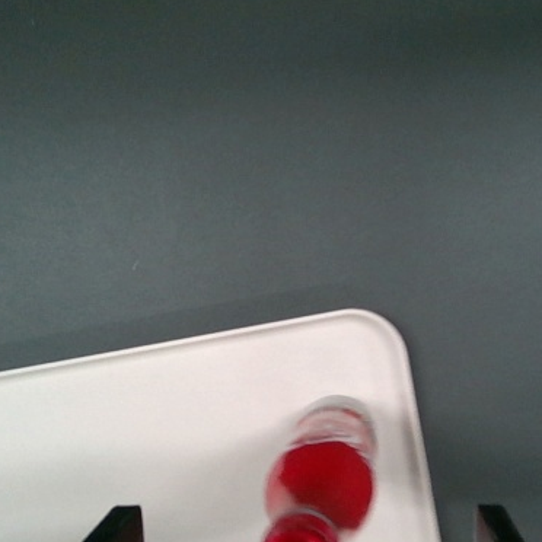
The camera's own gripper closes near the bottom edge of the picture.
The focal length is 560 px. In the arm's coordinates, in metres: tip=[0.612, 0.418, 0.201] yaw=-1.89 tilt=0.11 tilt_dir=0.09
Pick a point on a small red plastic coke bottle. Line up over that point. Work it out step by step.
Small red plastic coke bottle: pixel (321, 481)
Going straight down, the gripper lands at: (340, 397)
Error right in the image ≈ -0.003 m
Error up in the image ≈ -0.017 m
Image right, in the arm's axes = (cos(yaw), sin(yaw)) = (cos(-1.89), sin(-1.89)) = (-0.314, -0.949)
Image up, in the arm's axes = (-sin(yaw), cos(yaw)) = (0.949, -0.314)
Move = error right * image right + error up * image up = -0.003 * (-0.314, -0.949) + (-0.017) * (0.949, -0.314) = (-0.015, 0.008) m
New position = tip + move = (0.612, 0.418) + (-0.015, 0.008) = (0.597, 0.426) m
Length of the move = sqrt((-0.015)^2 + 0.008^2) = 0.017 m
Lined up to begin with (within 0.02 m)? 0.017 < 0.02, so yes
